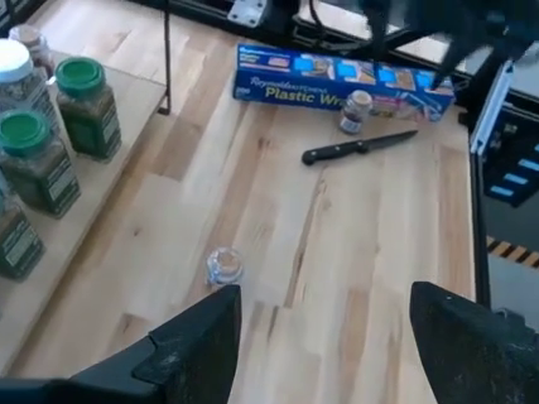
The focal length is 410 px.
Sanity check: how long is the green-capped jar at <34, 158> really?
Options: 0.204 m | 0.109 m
0.109 m
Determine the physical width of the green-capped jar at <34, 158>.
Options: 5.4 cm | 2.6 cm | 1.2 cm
5.4 cm
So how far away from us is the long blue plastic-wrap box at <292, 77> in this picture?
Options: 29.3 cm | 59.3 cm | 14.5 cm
59.3 cm
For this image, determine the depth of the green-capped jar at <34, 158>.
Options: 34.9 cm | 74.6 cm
34.9 cm
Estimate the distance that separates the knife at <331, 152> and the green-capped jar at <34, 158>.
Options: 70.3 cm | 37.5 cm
37.5 cm
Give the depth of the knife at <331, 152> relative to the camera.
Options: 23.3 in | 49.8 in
23.3 in
